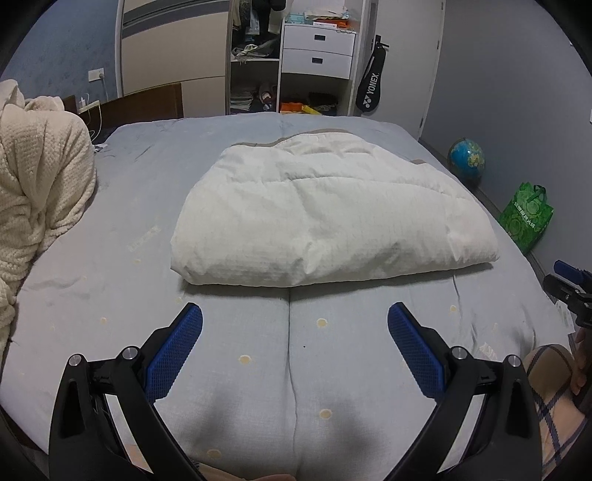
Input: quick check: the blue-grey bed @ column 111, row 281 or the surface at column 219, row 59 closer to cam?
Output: The blue-grey bed @ column 111, row 281
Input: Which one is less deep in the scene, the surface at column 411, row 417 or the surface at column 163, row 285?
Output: The surface at column 411, row 417
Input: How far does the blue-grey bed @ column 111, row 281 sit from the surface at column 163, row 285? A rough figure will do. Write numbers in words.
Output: One hundred millimetres
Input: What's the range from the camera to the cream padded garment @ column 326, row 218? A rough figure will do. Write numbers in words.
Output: Two hundred seventy-two millimetres
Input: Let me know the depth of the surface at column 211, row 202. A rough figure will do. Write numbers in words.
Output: Two hundred sixty-five millimetres
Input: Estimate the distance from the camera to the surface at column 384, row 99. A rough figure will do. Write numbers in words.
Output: One thousand seven hundred eighteen millimetres
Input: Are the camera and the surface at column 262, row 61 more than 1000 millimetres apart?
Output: Yes
